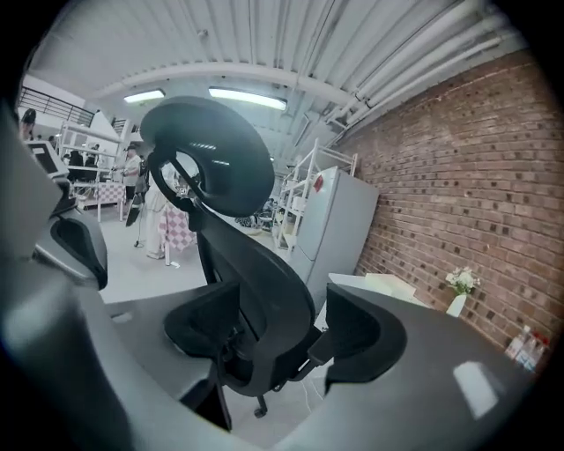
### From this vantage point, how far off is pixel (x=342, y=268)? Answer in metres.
About 1.239 m.

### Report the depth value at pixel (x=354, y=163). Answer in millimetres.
Close to 1597 mm.

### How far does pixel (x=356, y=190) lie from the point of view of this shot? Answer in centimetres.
It's 110.3 cm away.

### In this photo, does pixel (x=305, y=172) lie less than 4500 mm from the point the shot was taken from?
yes

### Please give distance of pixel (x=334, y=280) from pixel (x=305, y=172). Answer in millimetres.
Straight line: 2550 mm.

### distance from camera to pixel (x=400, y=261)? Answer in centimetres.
It's 83.5 cm away.

